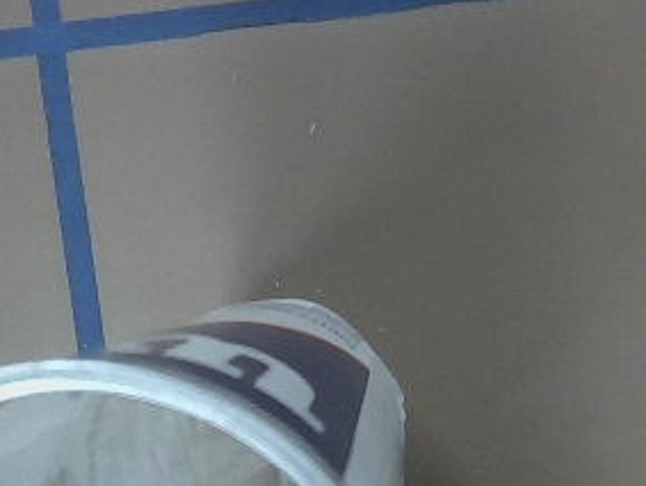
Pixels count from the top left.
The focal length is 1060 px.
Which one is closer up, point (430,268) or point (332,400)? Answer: Point (332,400).
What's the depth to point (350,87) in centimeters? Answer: 35.5 cm.
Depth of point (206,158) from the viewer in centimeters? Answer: 35.5 cm.
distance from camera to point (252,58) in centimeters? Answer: 35.6 cm.
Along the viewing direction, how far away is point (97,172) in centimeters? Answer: 35.6 cm.
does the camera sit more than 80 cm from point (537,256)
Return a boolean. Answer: False
